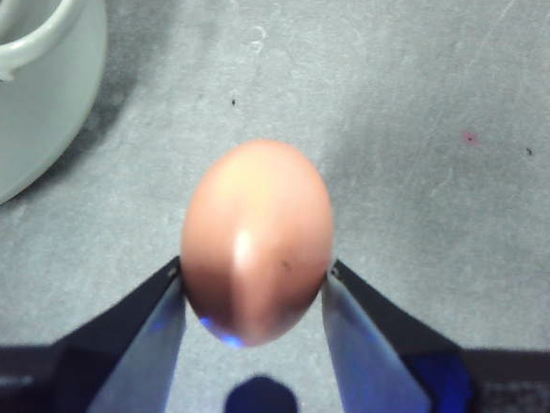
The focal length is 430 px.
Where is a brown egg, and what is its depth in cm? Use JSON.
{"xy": [258, 230], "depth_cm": 10.2}
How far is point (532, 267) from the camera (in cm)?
25.9
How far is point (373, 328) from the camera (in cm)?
8.8
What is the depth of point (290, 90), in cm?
30.1
